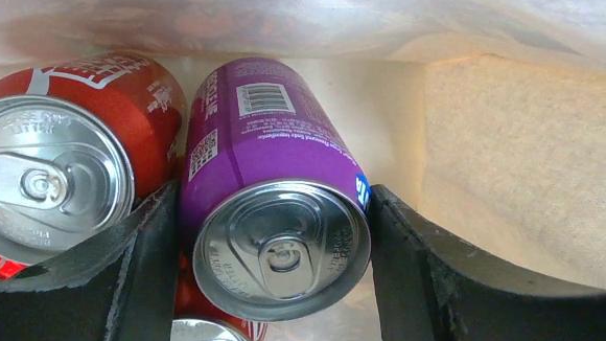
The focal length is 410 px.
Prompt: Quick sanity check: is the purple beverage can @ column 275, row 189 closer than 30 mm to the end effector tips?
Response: no

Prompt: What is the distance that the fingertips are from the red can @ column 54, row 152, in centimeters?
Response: I'd put it at 7 cm.

